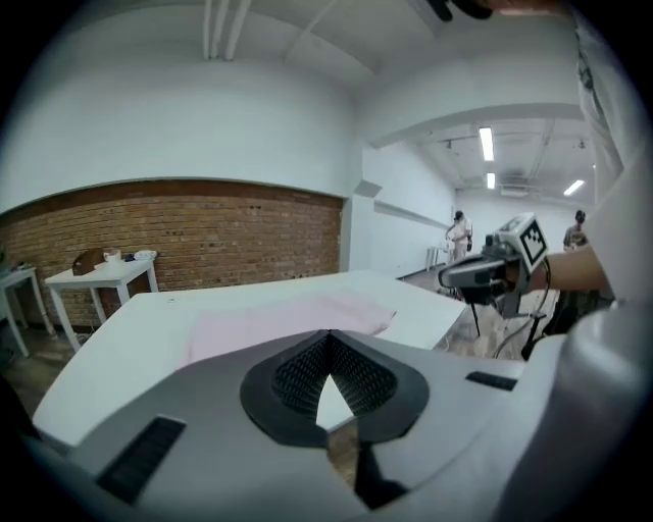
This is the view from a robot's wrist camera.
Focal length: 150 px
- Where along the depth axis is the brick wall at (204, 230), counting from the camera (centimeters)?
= 117.9
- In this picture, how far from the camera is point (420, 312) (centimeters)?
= 44.7
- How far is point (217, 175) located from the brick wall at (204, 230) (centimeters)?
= 50.5
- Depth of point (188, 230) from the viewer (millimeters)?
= 1092
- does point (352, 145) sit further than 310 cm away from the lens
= no
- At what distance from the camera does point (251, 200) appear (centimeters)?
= 137.5
